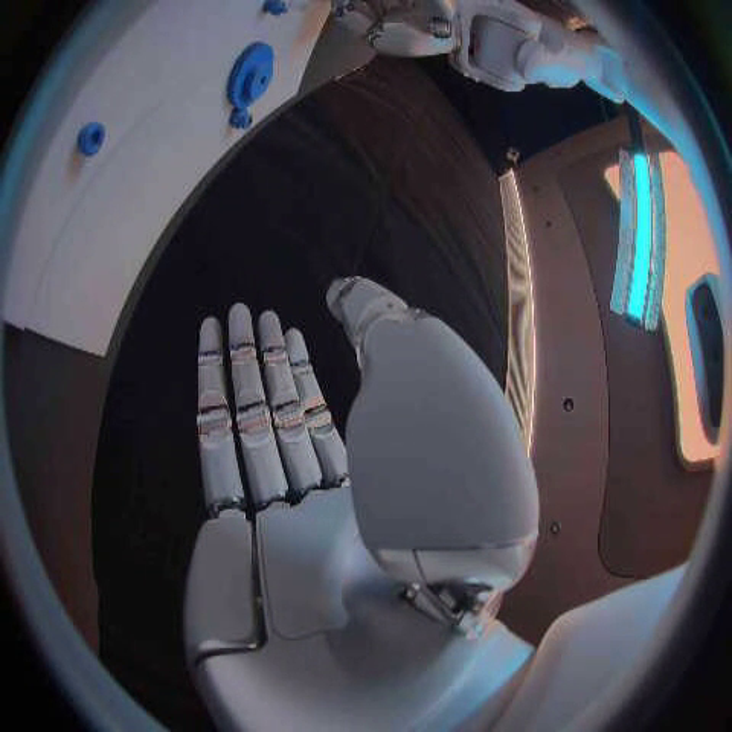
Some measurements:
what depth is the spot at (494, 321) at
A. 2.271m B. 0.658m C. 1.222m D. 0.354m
C
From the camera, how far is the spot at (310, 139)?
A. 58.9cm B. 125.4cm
A
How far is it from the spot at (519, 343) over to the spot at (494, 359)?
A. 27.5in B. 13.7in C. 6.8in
B
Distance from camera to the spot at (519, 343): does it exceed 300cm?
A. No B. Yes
A
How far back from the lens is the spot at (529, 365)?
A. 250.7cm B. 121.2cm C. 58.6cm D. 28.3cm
B
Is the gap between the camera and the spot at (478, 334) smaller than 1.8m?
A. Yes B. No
A
